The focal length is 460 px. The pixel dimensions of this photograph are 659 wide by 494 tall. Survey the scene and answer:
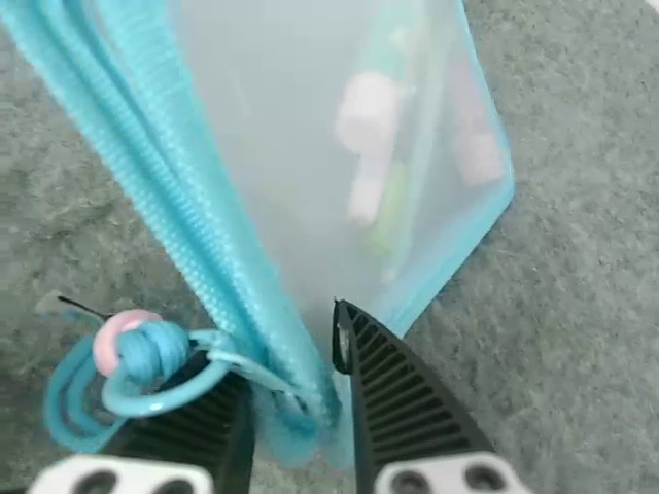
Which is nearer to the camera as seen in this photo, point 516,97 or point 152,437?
point 152,437

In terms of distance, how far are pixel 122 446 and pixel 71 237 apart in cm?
15.3

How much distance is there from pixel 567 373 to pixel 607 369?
24mm

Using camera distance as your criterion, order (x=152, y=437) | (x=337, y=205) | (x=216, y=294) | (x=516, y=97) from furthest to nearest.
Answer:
(x=516, y=97) > (x=337, y=205) > (x=216, y=294) > (x=152, y=437)

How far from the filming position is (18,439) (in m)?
0.185

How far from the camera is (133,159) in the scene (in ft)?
0.299

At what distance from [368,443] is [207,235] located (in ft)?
0.175

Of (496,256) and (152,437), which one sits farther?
(496,256)

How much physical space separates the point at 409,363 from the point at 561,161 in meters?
0.212

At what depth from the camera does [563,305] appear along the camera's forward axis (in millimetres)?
250

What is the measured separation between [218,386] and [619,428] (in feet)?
0.766

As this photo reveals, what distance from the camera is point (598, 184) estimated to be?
27.1cm

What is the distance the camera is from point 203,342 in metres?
0.101

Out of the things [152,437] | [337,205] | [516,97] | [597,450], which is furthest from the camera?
[516,97]

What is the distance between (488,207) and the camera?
24.2cm

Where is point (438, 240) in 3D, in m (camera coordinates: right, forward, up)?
(0.047, 0.222, 0.003)

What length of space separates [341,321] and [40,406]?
5.65 inches

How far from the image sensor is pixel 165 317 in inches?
8.07

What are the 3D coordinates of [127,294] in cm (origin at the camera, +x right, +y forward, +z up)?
(-9.3, 20.3, -2.1)

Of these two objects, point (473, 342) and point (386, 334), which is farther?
point (473, 342)

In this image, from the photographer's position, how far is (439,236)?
0.729ft

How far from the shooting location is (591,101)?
0.282 m

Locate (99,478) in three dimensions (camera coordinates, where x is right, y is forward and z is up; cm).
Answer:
(-3.7, 7.2, -3.6)
